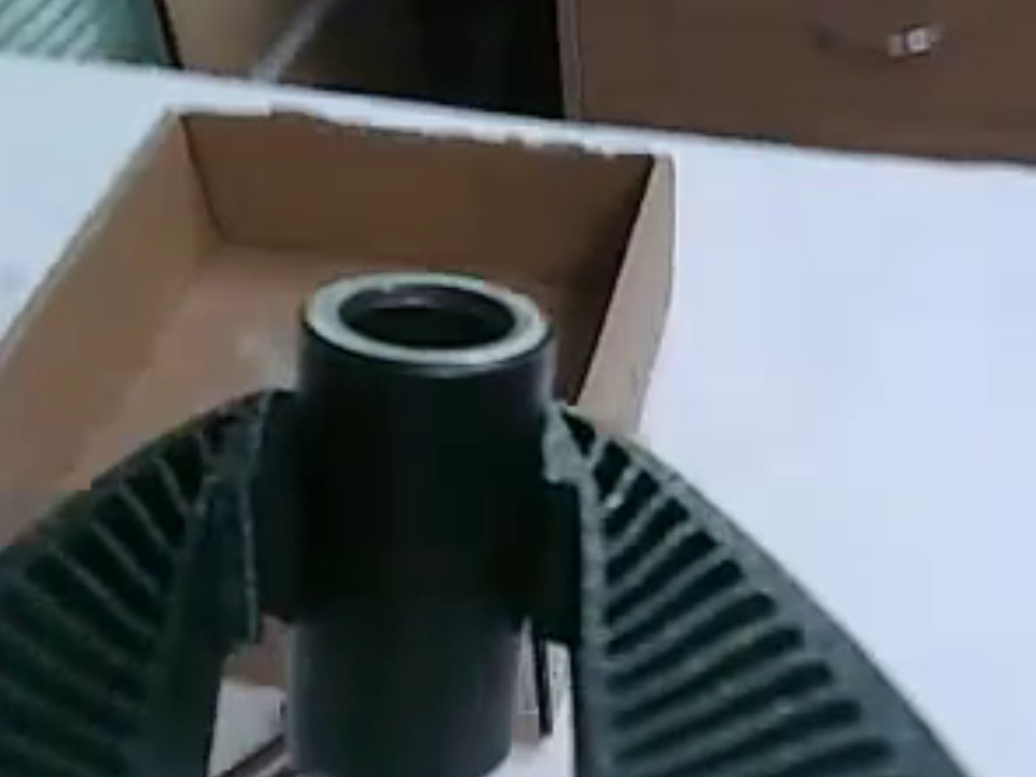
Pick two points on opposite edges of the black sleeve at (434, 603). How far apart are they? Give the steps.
Physical size ≈ 2.1 cm
Edge pixels: (296, 596), (541, 610)
Apparent size = sqrt((541 - 296)^2 + (610 - 596)^2) = 245 px
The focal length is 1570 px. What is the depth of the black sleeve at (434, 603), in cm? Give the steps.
Depth = focal length * physical size / apparent size = 1570 * 2.1 / 245 = 13.5 cm
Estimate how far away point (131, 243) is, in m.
0.452
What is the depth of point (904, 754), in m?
0.090
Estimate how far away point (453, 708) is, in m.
0.137
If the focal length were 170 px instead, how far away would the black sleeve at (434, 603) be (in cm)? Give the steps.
Depth = focal length * physical size / apparent size = 170 * 2.1 / 245 = 1.5 cm
